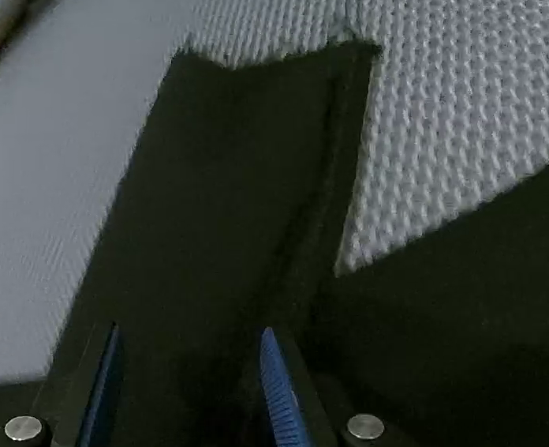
1. Does the gap between the lens and point (62, 80) exceed 20 cm?
yep
2. Does the gap between the lens and point (125, 41) exceed 20 cm?
yep
3. Does the gap between the lens and point (483, 176) exceed 28 cm?
nope
4. Does the gap between the lens and point (539, 80) exceed 9.6 cm?
yep
5. Does the gap between the lens and point (169, 203) exceed 10 cm?
yep
